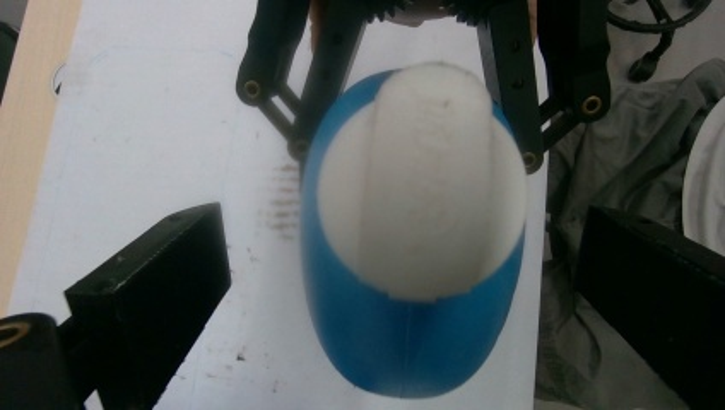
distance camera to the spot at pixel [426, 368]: 3 inches
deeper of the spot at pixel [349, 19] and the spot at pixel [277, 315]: the spot at pixel [277, 315]
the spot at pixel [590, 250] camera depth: 4 inches
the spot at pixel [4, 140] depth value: 16 inches
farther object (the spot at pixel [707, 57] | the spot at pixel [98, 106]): the spot at pixel [707, 57]
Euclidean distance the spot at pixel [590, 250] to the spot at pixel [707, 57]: 48 inches
